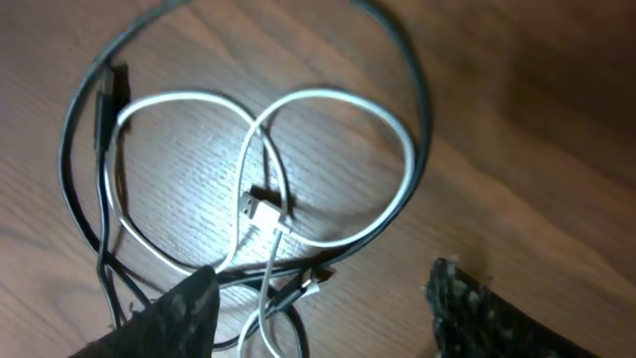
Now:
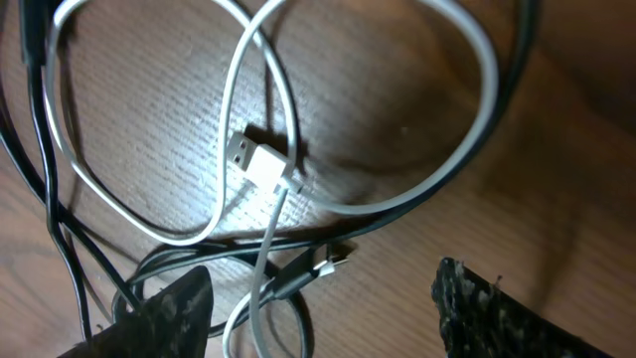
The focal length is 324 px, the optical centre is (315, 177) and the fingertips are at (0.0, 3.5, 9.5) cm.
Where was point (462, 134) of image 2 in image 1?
[396, 188]
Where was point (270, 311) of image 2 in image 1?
[273, 327]
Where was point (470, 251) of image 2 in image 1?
[414, 270]
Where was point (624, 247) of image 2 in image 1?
[517, 260]
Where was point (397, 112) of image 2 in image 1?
[353, 175]
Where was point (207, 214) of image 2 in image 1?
[223, 252]
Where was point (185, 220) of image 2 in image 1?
[205, 257]
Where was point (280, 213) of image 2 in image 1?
[278, 249]
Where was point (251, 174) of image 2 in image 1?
[256, 221]
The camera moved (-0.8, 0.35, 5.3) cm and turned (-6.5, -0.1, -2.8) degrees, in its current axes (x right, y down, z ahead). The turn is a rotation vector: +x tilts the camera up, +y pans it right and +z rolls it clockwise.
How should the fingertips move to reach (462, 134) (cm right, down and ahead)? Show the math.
In image 1: (396, 188)
Lens distortion: small
With the camera's turn undone = (396, 188) rotated by (6.5, 0.1, 2.8) degrees = (397, 155)
Parallax in x = 397 - 462 = -65 px
Pixels from centre = 397 - 315 = 82 px
Depth = (focal length · move right - pixels from centre · move ahead) / parallax = (324 · (-0.8) - 82 · 5.3) / (-65) = (-259.2 - 434.6) / (-65) = -693.8 / (-65) = 10.7 cm
Right of the camera = (x - centre x) · depth / focal length = (462 - 315) · 10.7 / 324 = 4.9 cm
Down from the camera = (y - centre y) · depth / focal length = (134 - 177) · 10.7 / 324 = -1.4 cm
Offset = (right, down, depth) - fingertips = (4.9, -1.4, 10.7) - (0.0, 3.5, 9.5) = (4.9, -4.9, 1.2) cm
Between the fingers? no
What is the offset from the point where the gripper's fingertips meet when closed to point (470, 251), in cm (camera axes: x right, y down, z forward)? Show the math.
In image 1: (414, 270)
Lens distortion: small
With the camera's turn undone = (414, 270) rotated by (6.5, 0.1, 2.8) degrees = (408, 236)
Parallax in x = 408 - 470 = -62 px
Pixels from centre = 408 - 315 = 93 px
Depth = (focal length · move right - pixels from centre · move ahead) / parallax = (324 · (-0.8) - 93 · 5.3) / (-62) = (-259.2 - 492.9) / (-62) = -752.1 / (-62) = 12.1 cm
Right of the camera = (x - centre x) · depth / focal length = (470 - 315) · 12.1 / 324 = 5.8 cm
Down from the camera = (y - centre y) · depth / focal length = (251 - 177) · 12.1 / 324 = 2.8 cm
Offset = (right, down, depth) - fingertips = (5.8, 2.8, 12.1) - (0.0, 3.5, 9.5) = (5.8, -0.7, 2.6) cm
Between the fingers? no
